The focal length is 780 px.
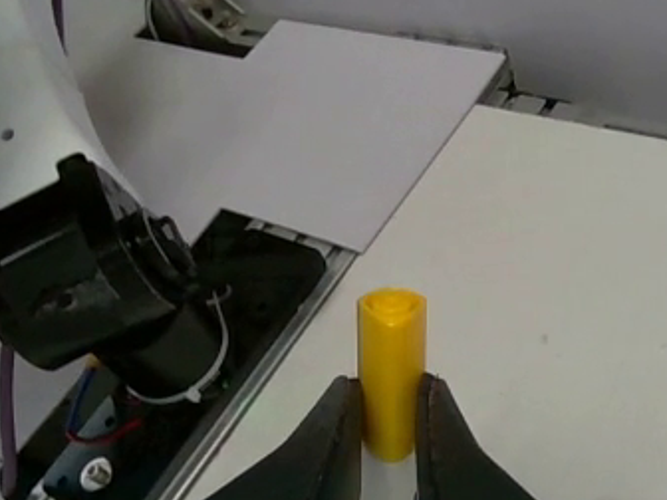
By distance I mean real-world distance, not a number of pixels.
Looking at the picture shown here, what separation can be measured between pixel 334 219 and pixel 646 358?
22.0cm

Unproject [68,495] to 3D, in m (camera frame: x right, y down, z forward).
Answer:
(-0.145, 0.135, 0.436)

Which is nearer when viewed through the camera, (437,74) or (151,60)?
(437,74)

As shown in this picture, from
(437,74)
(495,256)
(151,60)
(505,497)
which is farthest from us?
(151,60)

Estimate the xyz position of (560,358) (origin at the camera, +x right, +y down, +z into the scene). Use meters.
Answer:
(0.117, 0.056, 0.388)

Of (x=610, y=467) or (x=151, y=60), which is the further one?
(x=151, y=60)

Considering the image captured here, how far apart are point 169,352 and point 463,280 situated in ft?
0.54

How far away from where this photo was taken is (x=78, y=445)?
455mm

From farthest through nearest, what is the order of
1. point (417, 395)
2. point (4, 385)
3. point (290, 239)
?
point (290, 239), point (4, 385), point (417, 395)

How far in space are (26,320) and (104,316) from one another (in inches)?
1.24

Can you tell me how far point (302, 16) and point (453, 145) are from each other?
22.3cm

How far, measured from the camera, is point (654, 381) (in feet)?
1.19

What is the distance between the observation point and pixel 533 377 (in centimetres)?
38.7

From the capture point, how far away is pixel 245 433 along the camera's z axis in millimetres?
431

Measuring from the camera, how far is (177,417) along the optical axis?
1.448ft

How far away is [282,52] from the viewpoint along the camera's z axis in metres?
0.66

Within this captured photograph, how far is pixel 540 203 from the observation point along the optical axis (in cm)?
46.0

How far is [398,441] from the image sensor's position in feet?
0.47

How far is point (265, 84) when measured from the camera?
636mm

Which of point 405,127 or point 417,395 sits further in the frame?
point 405,127

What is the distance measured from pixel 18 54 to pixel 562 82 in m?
0.34

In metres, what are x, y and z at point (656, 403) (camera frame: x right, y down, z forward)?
(0.155, 0.074, 0.354)

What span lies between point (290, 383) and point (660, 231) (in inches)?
8.81
